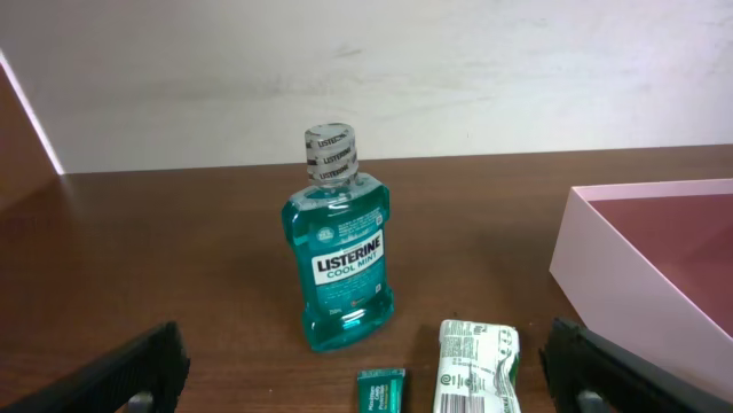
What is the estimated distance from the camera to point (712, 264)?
1.163ft

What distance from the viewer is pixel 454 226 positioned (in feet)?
1.446

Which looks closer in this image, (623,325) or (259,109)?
(623,325)

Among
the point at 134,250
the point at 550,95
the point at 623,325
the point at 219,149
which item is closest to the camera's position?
the point at 623,325

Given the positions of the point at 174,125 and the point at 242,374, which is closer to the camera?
the point at 242,374

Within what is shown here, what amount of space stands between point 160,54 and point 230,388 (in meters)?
0.492

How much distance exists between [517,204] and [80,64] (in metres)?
0.660

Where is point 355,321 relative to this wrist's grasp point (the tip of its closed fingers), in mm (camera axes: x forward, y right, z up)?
(191, -8, -54)

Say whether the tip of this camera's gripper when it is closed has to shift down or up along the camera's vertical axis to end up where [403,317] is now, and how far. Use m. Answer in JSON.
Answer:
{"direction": "down", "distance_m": 0.062}

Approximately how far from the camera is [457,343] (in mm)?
259

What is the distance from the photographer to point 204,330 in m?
0.321

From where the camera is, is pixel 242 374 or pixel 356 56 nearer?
pixel 242 374

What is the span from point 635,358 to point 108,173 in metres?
0.757

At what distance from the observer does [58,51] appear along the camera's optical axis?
0.542 m

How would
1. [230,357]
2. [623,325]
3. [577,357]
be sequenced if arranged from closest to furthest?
[577,357] < [623,325] < [230,357]

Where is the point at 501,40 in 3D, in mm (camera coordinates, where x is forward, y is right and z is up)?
(531, 192, 239)

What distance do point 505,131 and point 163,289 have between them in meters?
0.527

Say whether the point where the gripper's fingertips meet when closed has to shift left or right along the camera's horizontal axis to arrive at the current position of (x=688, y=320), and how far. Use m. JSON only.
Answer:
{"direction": "right", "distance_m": 0.179}

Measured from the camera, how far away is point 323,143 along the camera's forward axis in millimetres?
223

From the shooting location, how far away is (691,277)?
0.343 meters

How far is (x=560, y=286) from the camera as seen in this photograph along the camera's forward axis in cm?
34.7

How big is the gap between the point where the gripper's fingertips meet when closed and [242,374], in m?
0.229

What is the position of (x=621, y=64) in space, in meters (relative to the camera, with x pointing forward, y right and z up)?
(0.546, 0.376, 0.211)

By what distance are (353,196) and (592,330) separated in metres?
0.227

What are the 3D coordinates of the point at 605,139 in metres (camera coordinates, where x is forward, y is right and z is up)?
(0.604, 0.389, 0.111)

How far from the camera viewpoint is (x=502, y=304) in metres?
0.330

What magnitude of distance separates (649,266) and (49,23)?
0.756 meters
